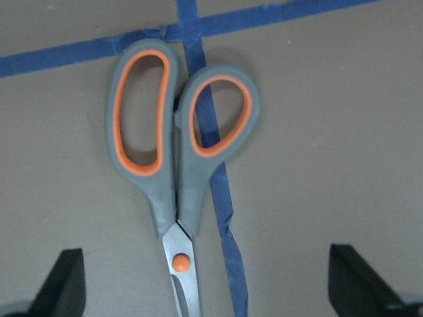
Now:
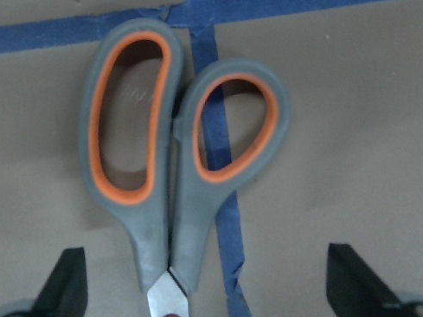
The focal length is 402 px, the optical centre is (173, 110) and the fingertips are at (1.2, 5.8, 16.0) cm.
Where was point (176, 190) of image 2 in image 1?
[179, 164]
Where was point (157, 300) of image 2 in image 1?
[169, 243]
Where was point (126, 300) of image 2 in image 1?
[147, 244]
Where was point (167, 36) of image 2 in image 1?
[166, 52]
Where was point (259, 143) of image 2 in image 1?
[238, 126]
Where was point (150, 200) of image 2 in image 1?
[161, 172]
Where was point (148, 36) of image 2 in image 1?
[152, 53]
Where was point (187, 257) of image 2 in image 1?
[190, 211]
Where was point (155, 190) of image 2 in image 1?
[163, 164]
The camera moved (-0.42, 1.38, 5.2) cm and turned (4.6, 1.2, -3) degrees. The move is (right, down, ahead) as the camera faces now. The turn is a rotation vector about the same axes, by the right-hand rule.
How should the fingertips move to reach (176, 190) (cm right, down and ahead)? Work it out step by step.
In image 1: (179, 164)
Lens distortion: small
Without the rotation = (179, 164) rotated by (-4.6, -1.2, 3) degrees = (167, 197)
Shift in x = 167 - 176 = -9 px, too small to triangulate
Depth ~ 15.6 cm
Right of the camera = (x - centre x) * depth / focal length = (176 - 173) * 15.6 / 402 = 0.1 cm
Down from the camera = (y - centre y) * depth / focal length = (190 - 110) * 15.6 / 402 = 3.1 cm
Offset = (right, down, depth) - fingertips = (0.1, 3.1, 15.6) - (1.2, 5.8, 16.0) = (-1.1, -2.7, -0.4) cm
Between the fingers? no
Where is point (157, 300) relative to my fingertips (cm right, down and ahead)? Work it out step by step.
In image 1: (169, 243)
Lens distortion: small
Without the rotation = (169, 243) rotated by (-4.6, -1.2, 3) degrees = (152, 279)
Shift in y = 279 - 300 = -21 px
Pixels from centre = 279 - 110 = 169 px
Depth = (focal length * move down - pixels from centre * move ahead) / shift = (402 * 1.38 - 169 * 5.2) / (-21) = (554.76 - 878.8) / (-21) = -324.04 / (-21) = 15.4 cm
Right of the camera = (x - centre x) * depth / focal length = (157 - 173) * 15.4 / 402 = -0.6 cm
Down from the camera = (y - centre y) * depth / focal length = (300 - 110) * 15.4 / 402 = 7.3 cm
Offset = (right, down, depth) - fingertips = (-0.6, 7.3, 15.4) - (1.2, 5.8, 16.0) = (-1.8, 1.5, -0.6) cm
Between the fingers? maybe
